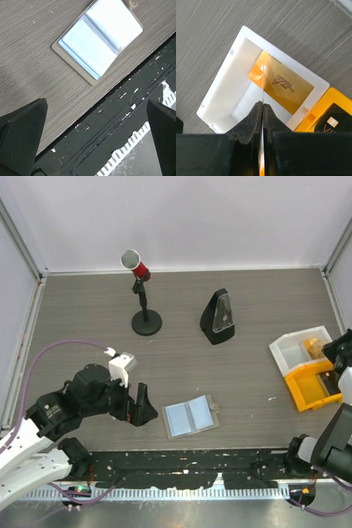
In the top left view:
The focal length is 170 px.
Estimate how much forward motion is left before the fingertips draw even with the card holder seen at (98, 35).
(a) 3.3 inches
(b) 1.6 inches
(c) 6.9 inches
c
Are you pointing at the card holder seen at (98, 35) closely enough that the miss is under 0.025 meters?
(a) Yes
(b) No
b
